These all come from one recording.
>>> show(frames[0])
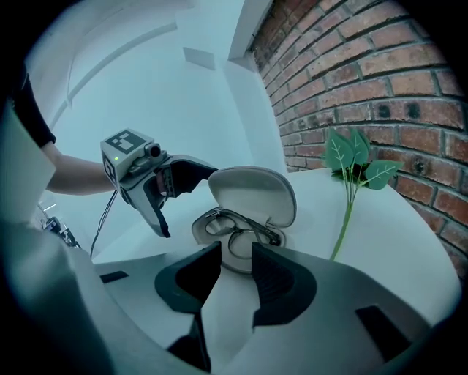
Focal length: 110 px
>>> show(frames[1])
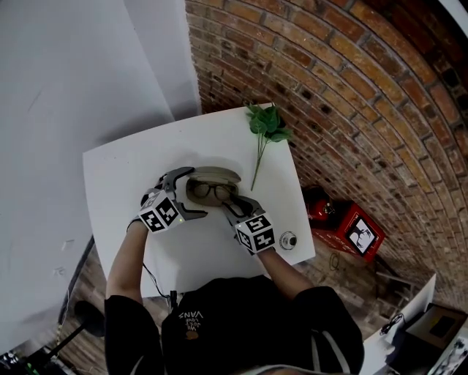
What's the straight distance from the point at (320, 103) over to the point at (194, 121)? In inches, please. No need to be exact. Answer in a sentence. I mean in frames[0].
The distance separating the point at (320, 103) and the point at (194, 121) is roughly 27 inches.

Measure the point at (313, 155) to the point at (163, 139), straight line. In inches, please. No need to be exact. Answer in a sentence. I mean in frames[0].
Going straight from the point at (313, 155) to the point at (163, 139) covers 34 inches.

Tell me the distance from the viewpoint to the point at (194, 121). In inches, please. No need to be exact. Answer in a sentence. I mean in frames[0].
From where the picture was taken, the point at (194, 121) is about 25 inches away.

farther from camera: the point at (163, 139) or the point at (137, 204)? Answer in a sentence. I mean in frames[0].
Of the point at (163, 139) and the point at (137, 204), the one sitting further away is the point at (163, 139).

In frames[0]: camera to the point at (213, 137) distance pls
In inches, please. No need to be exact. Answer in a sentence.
The camera sees the point at (213, 137) at a depth of 27 inches.

